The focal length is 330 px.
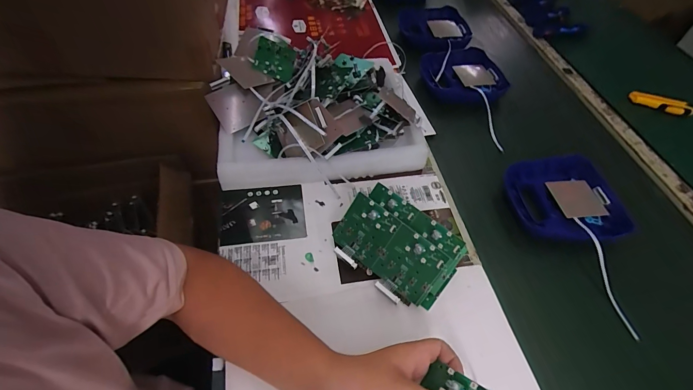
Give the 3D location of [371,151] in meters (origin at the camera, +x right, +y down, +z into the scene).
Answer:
(0.043, -0.074, 0.559)

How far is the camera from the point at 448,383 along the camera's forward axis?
31.5 centimetres

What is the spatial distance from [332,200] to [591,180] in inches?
18.19

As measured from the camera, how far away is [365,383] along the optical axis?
0.305 m

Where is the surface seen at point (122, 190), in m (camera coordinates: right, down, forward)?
(-0.467, -0.009, 0.688)

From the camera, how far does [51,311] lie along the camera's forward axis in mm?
237

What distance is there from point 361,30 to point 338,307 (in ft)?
2.391

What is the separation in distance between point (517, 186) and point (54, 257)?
0.606 meters

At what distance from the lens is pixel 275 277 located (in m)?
0.464

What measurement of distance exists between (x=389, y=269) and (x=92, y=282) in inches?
12.64

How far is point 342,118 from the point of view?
55.4 centimetres

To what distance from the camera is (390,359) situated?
32.3 centimetres

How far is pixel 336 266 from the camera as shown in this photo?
0.479 m

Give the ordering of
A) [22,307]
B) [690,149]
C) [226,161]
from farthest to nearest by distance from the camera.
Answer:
[690,149], [226,161], [22,307]

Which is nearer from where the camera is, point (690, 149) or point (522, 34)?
point (690, 149)

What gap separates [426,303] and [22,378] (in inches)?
15.87

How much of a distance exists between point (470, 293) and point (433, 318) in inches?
2.66

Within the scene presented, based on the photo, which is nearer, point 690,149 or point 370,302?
point 370,302

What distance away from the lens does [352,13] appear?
2.967 ft

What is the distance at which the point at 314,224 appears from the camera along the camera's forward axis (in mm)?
519

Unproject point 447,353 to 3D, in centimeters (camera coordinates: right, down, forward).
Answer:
(10.7, 16.8, 34.8)

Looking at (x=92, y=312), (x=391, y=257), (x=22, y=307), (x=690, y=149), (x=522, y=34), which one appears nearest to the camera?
(x=22, y=307)

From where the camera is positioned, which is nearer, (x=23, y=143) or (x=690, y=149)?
(x=23, y=143)
